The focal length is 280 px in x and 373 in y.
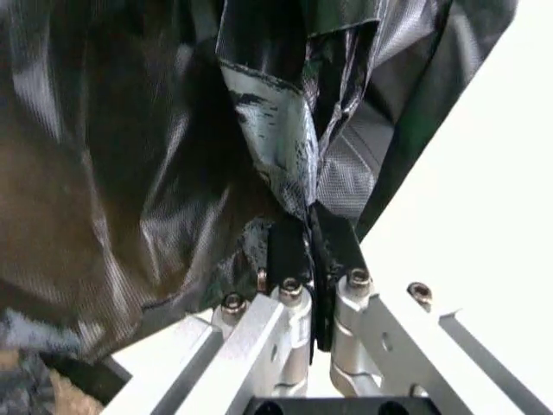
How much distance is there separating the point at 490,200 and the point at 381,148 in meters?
0.137

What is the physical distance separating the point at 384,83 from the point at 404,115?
0.073ft

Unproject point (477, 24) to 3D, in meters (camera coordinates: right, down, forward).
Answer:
(0.121, -0.082, 0.164)

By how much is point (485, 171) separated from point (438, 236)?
0.056m

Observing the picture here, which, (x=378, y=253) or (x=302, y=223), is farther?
(x=378, y=253)

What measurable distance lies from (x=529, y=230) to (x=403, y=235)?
0.111 meters

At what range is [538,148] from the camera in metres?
0.233

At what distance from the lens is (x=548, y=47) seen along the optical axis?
0.707 feet

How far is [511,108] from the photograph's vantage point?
0.228m

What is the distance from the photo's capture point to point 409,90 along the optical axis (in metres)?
0.180

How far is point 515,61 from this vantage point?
21.9 centimetres

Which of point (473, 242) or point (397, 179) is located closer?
point (397, 179)

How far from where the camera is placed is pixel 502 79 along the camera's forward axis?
0.732ft

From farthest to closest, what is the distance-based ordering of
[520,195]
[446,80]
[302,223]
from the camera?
1. [520,195]
2. [446,80]
3. [302,223]

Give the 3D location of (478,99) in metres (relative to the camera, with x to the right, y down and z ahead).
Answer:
(0.169, -0.068, 0.228)

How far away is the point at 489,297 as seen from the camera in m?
0.270

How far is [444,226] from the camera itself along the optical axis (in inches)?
10.13
